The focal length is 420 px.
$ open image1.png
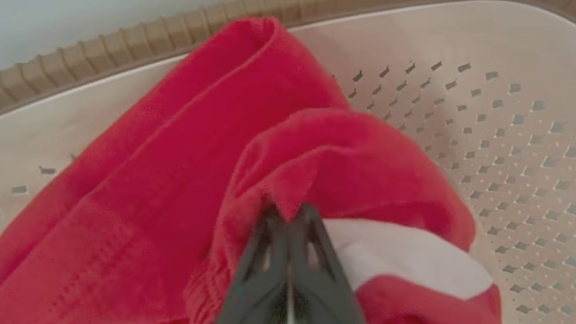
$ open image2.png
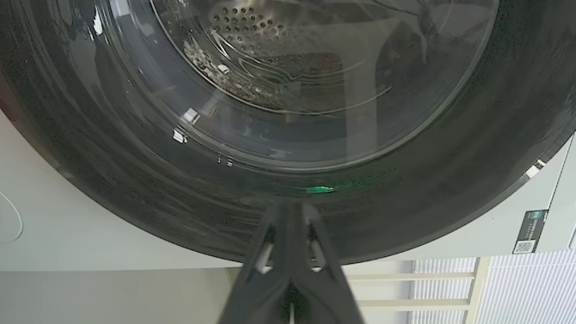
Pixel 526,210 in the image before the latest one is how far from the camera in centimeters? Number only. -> 18.8
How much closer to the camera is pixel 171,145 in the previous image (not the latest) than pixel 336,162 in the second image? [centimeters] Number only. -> 24.4
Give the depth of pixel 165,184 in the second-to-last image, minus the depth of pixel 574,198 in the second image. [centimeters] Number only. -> -28.4
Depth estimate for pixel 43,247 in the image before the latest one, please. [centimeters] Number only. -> 13.4
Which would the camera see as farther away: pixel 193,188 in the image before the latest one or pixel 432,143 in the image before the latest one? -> pixel 432,143 in the image before the latest one
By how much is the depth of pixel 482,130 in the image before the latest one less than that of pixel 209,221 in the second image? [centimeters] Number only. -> 21.1
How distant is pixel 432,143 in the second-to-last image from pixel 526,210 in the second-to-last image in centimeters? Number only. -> 5.1
